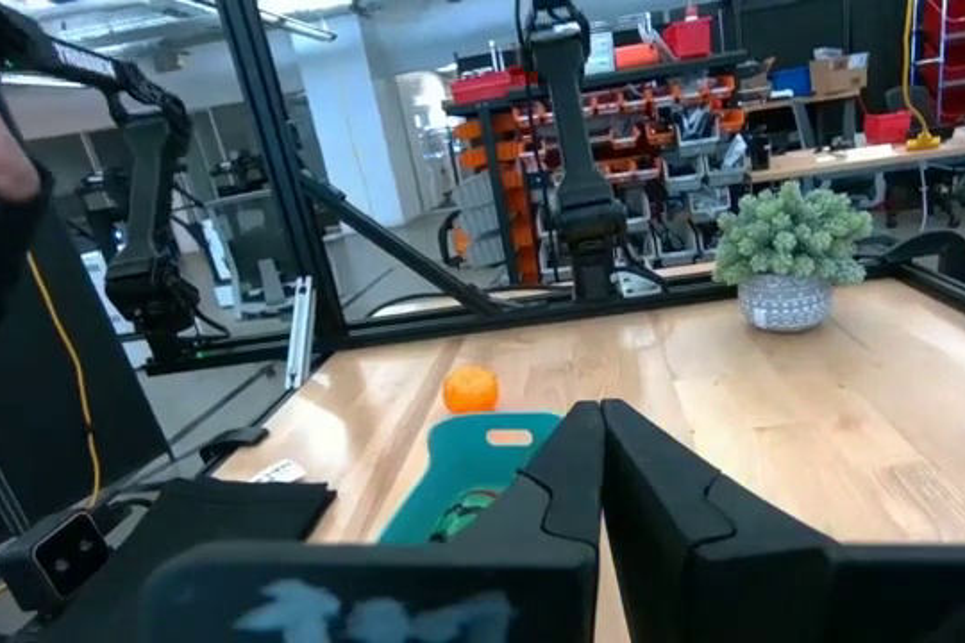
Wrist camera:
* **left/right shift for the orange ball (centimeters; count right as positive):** -7.3
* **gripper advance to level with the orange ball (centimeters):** 37.3
